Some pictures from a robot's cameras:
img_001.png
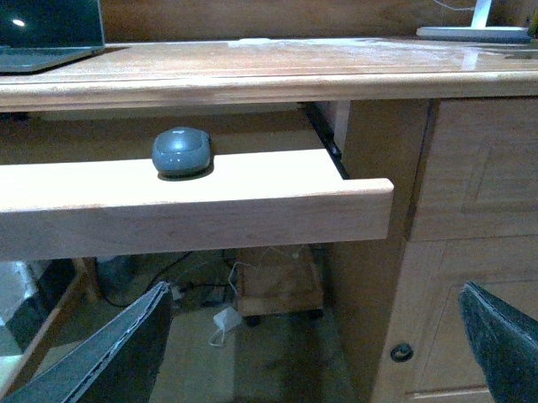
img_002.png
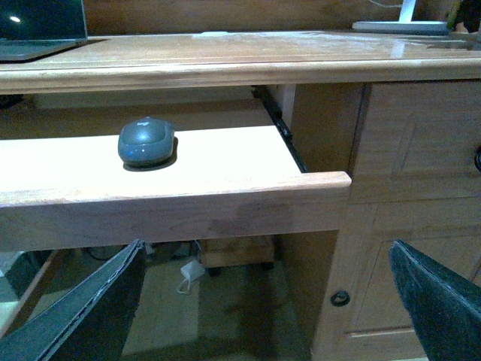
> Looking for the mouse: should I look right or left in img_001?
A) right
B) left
B
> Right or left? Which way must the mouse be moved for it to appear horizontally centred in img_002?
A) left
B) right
B
